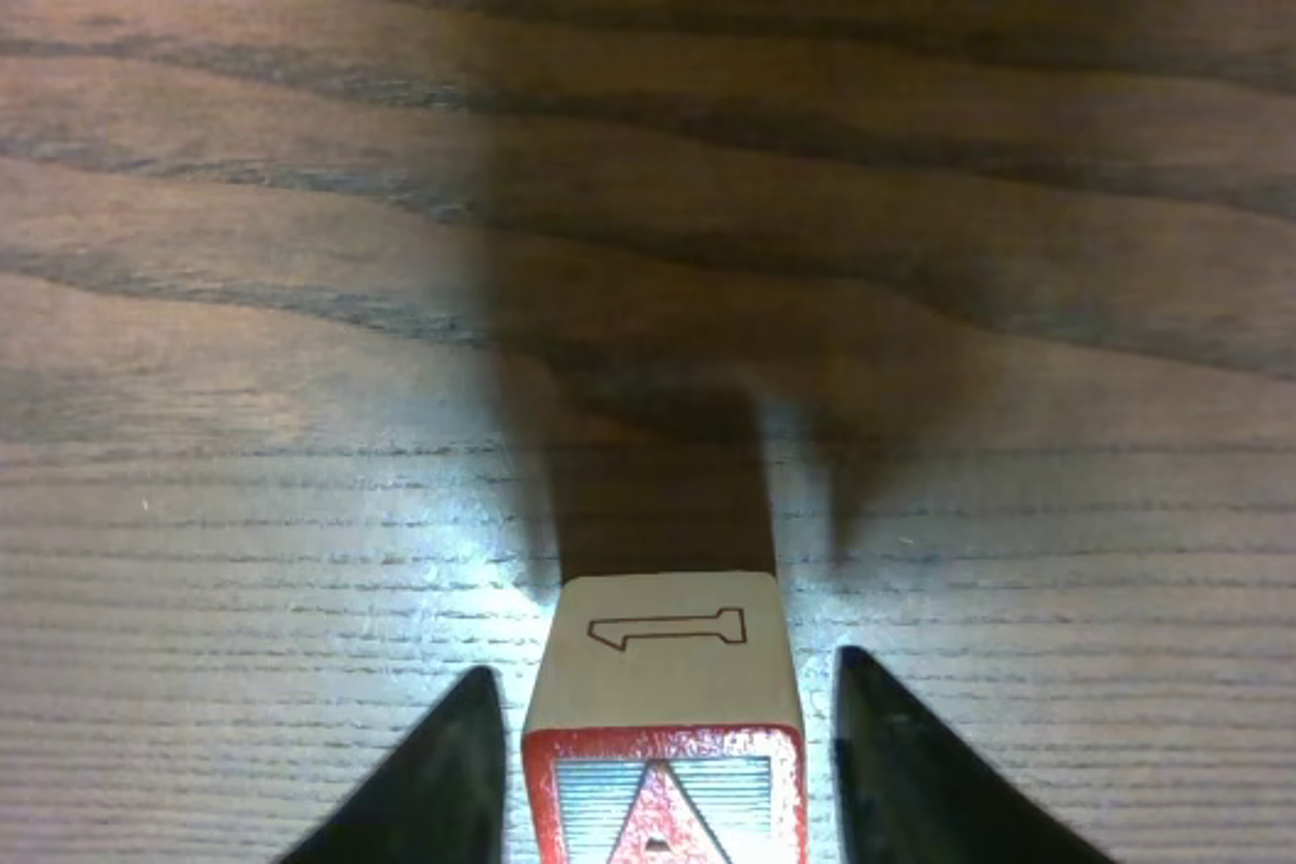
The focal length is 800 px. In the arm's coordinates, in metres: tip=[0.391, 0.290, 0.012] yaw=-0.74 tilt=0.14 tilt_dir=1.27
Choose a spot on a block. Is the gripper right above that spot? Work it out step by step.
Block: pixel (666, 727)
Spot straight below the gripper: (648, 730)
Gap right in the picture ≈ 0.003 m
Gap up in the picture ≈ 0.009 m
Picture right, in the arm's axes = (cos(yaw), sin(yaw)) = (cos(-0.74), sin(-0.74)) = (0.738, -0.674)
Picture up, in the arm's axes = (-sin(yaw), cos(yaw)) = (0.674, 0.738)
Move = gap right × picture right + gap up × picture up = 0.003 × (0.738, -0.674) + 0.009 × (0.674, 0.738) = (0.008, 0.005) m
Target = tip + move = (0.391, 0.290) + (0.008, 0.005) = (0.399, 0.295) m
Distance to move = √(0.008² + 0.005²) = 0.009 m
Lined up (within 0.02 m)? 0.009 < 0.02, so yes
